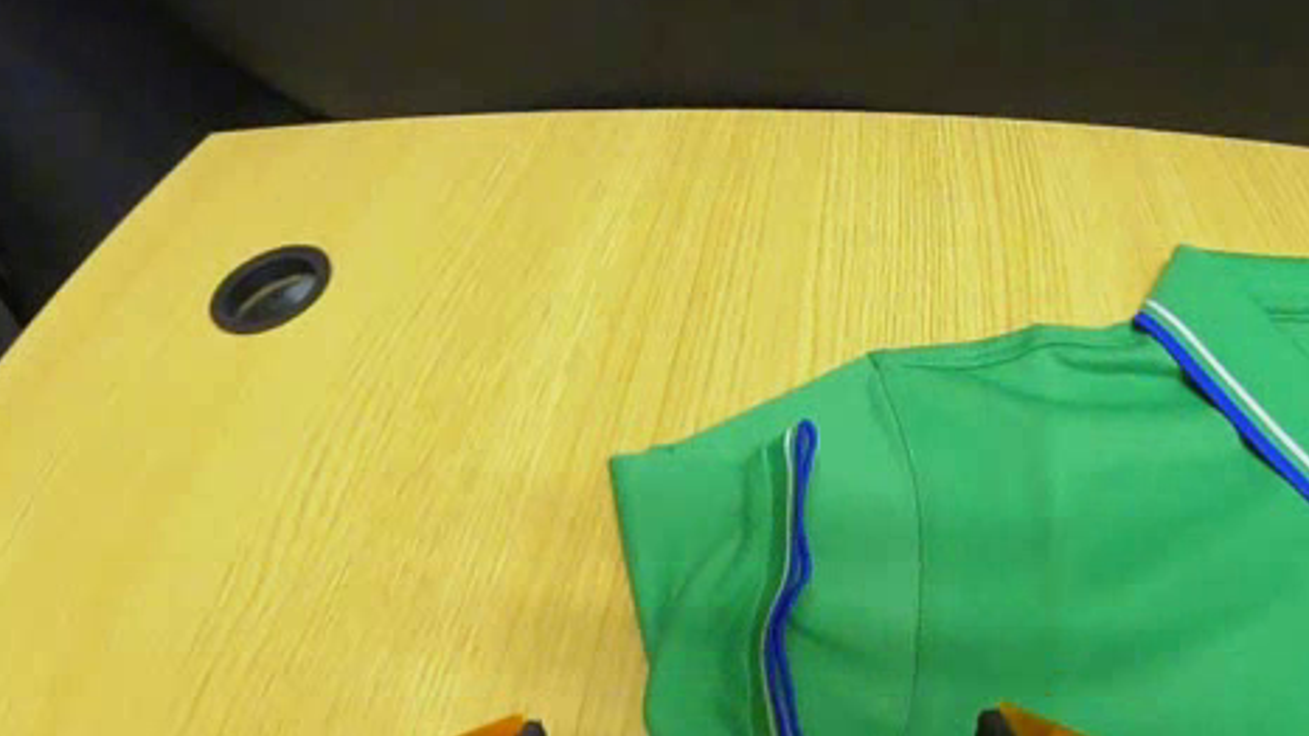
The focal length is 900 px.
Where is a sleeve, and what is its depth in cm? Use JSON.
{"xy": [768, 504], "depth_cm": 22.7}
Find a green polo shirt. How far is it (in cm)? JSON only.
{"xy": [1282, 523], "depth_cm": 21.5}
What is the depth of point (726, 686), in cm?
19.2
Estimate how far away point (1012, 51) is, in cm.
34.3
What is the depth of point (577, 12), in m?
0.35
